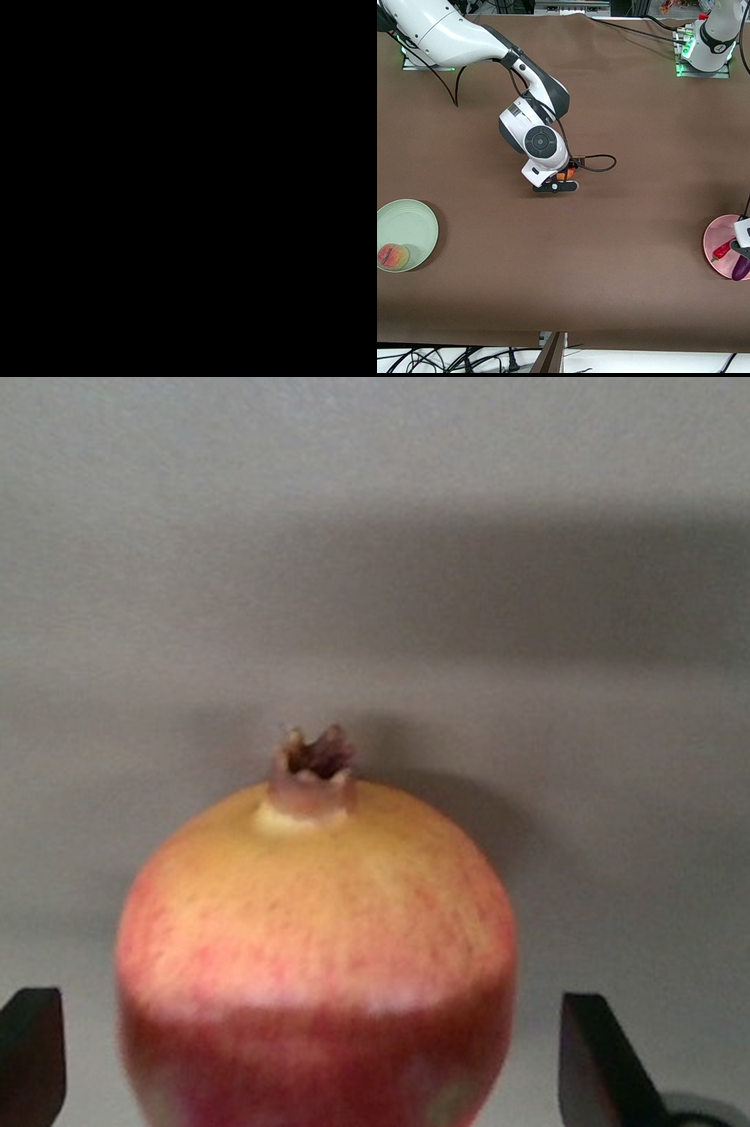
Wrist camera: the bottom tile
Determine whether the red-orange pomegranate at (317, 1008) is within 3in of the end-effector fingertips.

Yes

